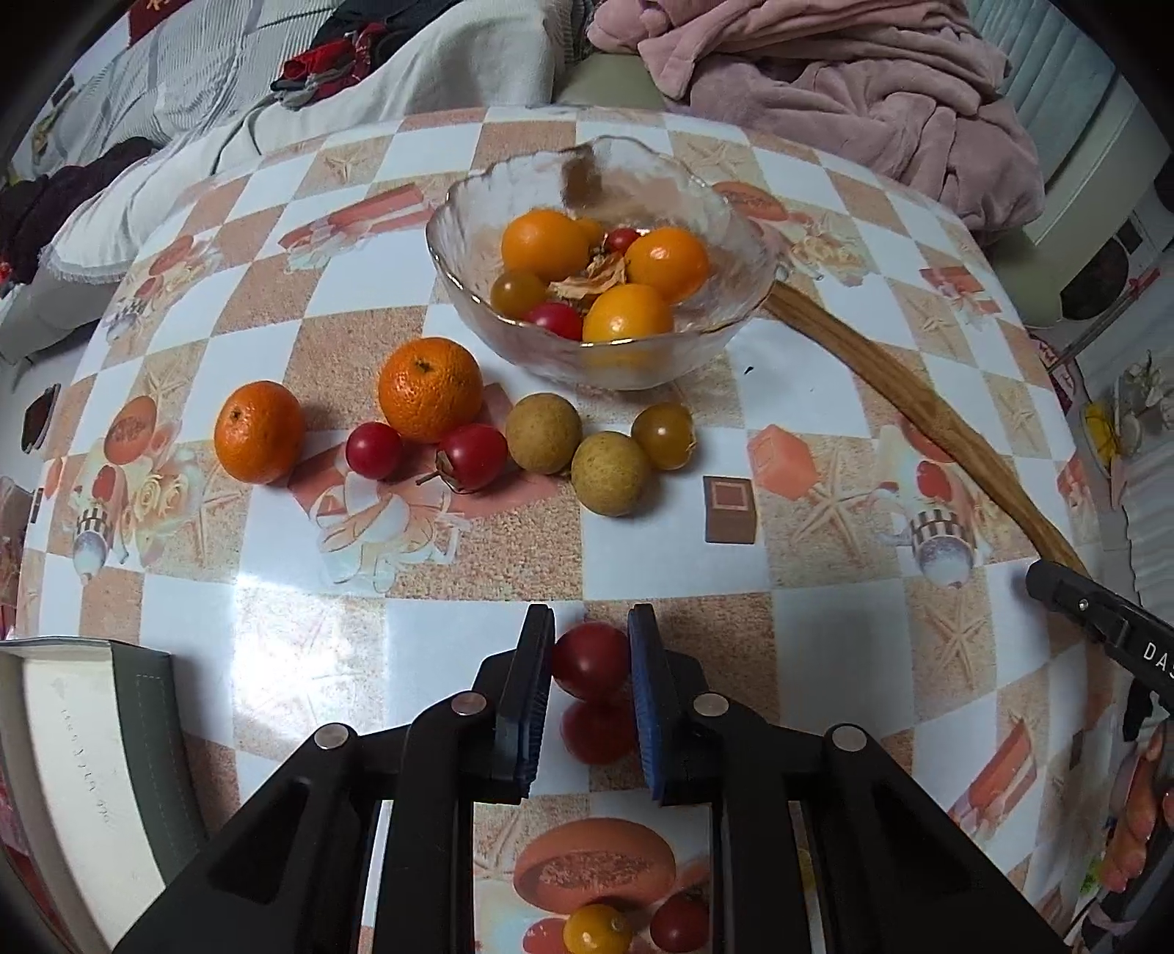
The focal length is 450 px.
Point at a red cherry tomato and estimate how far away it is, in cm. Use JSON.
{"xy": [589, 659], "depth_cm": 11.4}
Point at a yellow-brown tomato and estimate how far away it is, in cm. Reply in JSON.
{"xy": [662, 435], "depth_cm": 14.6}
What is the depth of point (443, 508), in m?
0.150
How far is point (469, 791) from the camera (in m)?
0.066
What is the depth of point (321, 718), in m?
0.121
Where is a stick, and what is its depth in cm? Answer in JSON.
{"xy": [932, 414], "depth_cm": 17.6}
